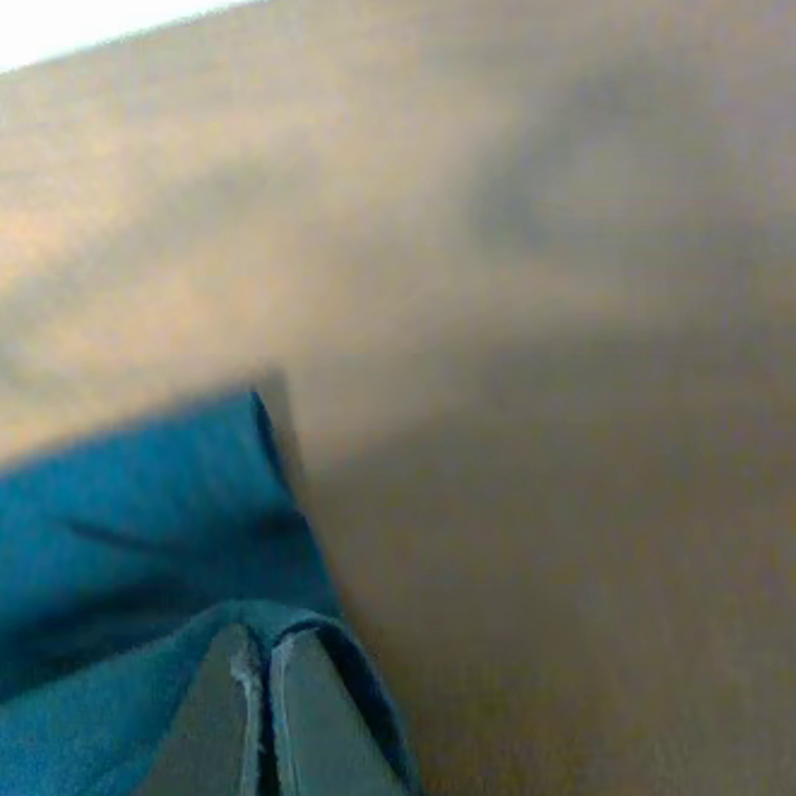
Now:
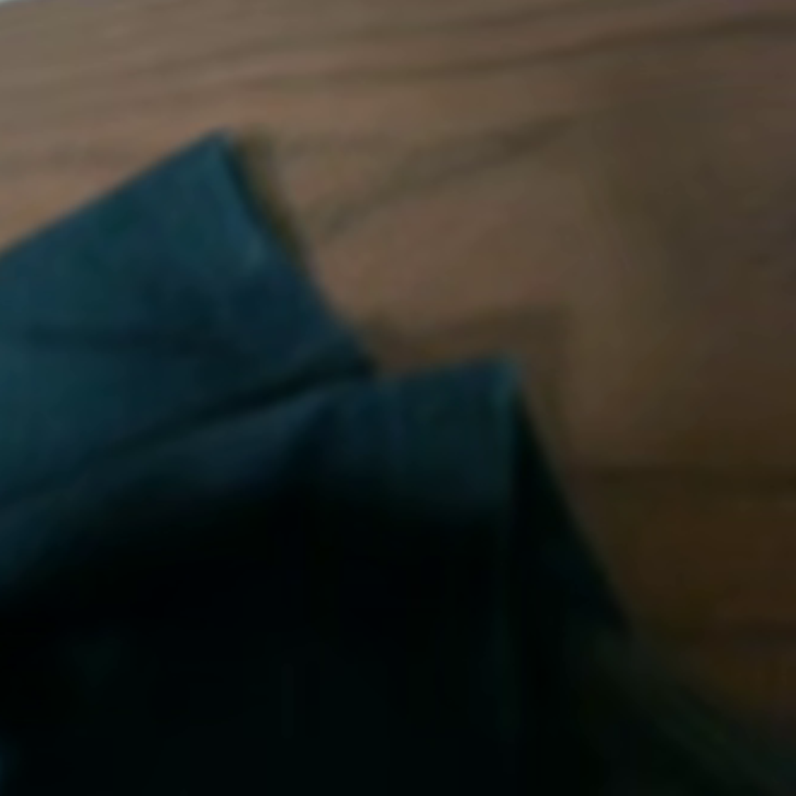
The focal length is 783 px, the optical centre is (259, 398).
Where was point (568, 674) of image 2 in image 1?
on the gripper
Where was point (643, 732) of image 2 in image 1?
on the gripper
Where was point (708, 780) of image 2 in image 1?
on the gripper
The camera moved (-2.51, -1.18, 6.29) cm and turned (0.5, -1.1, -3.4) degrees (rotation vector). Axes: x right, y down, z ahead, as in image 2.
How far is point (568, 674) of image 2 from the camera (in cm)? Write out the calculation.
In image 1: it moves with the camera, so can't triangulate
Depth ≈ 9.0 cm
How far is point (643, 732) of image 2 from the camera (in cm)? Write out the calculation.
In image 1: it moves with the camera, so can't triangulate
Depth ≈ 7.3 cm
